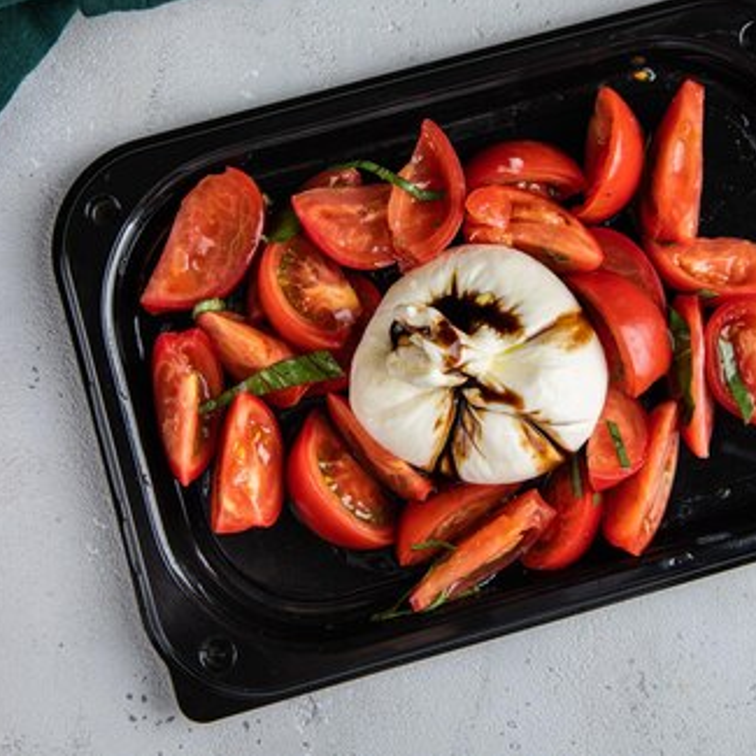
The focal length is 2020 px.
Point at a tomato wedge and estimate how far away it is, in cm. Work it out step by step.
Location: (675, 168)
Edge pixels: (664, 240), (692, 80)
Size in pixels = √((692 − 664)² + (240 − 80)²) = 162 px
True size ≈ 5.0 cm
Depth = focal length × true size ÷ size in pixels = 2020 × 5.0 ÷ 162 = 62.3 cm
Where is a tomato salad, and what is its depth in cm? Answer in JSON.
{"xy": [408, 224], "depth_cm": 62.2}
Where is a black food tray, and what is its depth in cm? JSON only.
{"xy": [487, 98], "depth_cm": 64.2}
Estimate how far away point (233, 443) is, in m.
0.616
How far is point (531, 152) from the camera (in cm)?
62.5
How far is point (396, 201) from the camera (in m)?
0.619
